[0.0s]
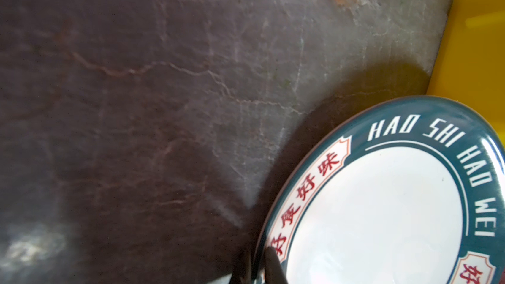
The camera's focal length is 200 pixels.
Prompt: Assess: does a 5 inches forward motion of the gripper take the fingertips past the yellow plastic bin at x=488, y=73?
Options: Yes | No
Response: Yes

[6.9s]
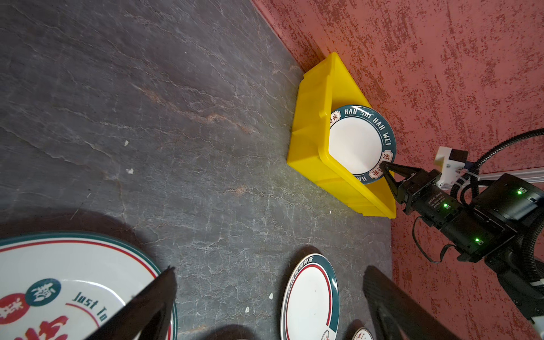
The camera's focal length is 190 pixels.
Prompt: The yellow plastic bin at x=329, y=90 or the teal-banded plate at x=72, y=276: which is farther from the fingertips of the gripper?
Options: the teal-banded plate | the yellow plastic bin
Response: the yellow plastic bin

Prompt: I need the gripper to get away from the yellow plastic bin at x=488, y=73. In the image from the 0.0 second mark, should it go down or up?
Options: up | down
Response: down

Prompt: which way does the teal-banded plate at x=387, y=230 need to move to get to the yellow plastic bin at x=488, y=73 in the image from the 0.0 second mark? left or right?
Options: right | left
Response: right

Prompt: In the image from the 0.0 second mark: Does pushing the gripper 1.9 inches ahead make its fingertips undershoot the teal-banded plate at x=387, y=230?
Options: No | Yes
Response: No

